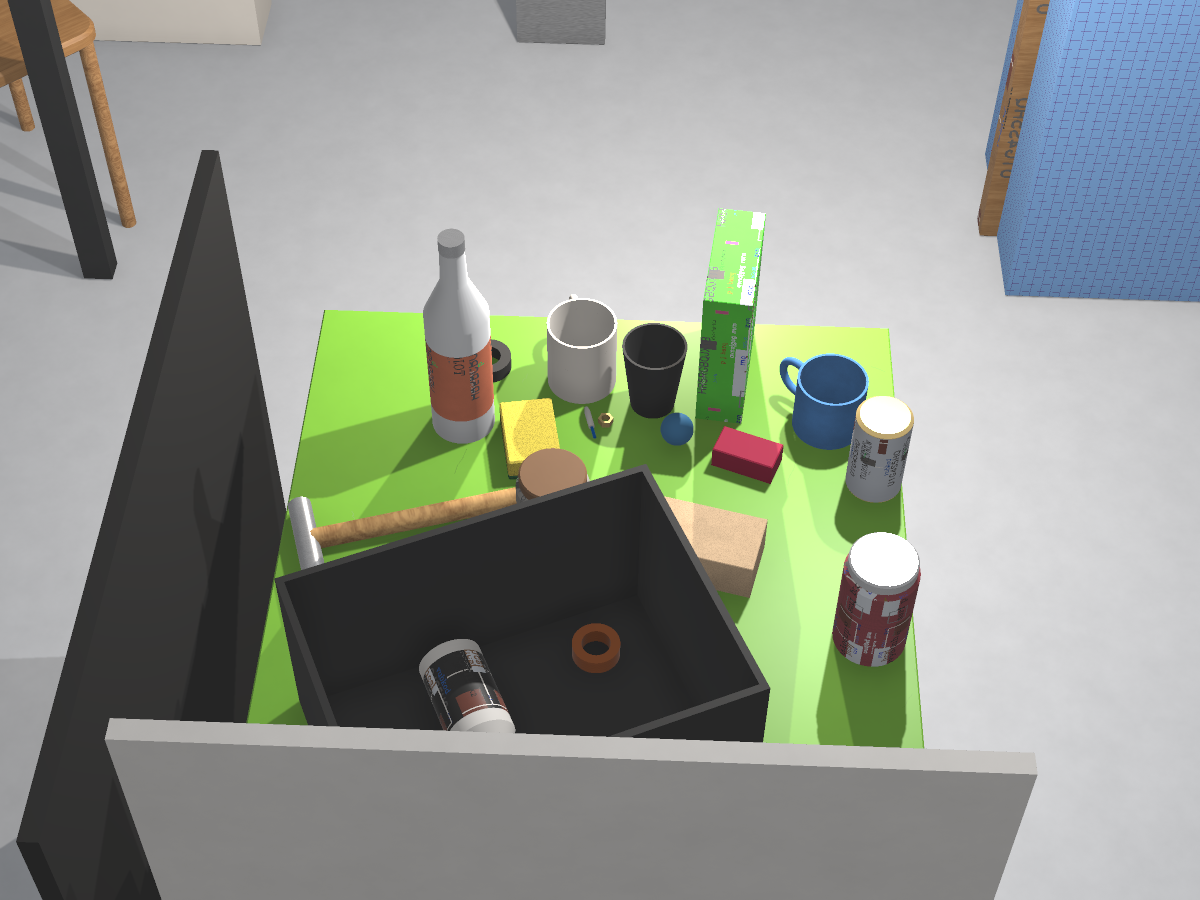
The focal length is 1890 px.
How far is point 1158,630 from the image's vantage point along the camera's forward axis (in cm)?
306.4

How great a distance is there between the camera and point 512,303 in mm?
3539

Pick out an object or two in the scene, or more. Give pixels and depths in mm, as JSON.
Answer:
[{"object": "ball", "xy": [677, 429], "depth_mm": 2253}, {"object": "bottle", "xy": [458, 348], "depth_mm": 2156}]

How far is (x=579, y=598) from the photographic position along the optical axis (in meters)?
2.093

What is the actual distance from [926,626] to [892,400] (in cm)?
98.0

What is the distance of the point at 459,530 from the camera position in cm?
192.1

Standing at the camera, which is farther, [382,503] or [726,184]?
[726,184]

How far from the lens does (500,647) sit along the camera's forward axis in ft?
6.840

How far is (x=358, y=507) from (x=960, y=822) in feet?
2.976

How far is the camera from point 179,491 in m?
2.113

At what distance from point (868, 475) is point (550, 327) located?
1.394 ft

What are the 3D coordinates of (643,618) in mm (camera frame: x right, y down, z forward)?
(49, 188, 2112)

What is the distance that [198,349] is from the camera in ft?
7.153

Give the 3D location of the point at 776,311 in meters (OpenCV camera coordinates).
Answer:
(0.329, -0.258, 3.530)

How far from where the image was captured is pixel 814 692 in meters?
2.053

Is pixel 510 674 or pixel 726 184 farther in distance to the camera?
pixel 726 184

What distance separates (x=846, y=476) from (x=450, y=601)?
521 mm

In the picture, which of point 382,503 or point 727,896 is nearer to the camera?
point 727,896
